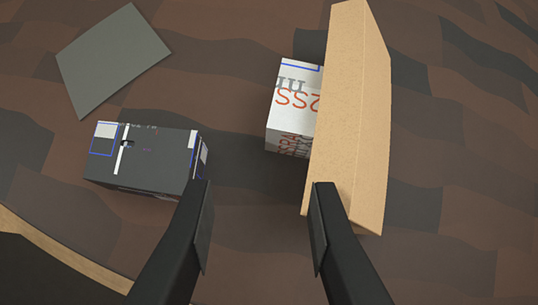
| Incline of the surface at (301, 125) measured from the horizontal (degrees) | 0 deg |
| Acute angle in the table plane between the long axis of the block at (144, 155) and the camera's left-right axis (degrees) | 6 deg |
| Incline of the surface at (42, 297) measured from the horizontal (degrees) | 90 deg |
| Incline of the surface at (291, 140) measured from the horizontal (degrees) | 90 deg |
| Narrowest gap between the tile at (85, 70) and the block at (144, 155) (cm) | 4.5 cm |
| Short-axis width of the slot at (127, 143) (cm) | 0.5 cm |
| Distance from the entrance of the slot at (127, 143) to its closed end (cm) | 0.4 cm |
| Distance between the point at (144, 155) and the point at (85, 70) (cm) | 15.1 cm |
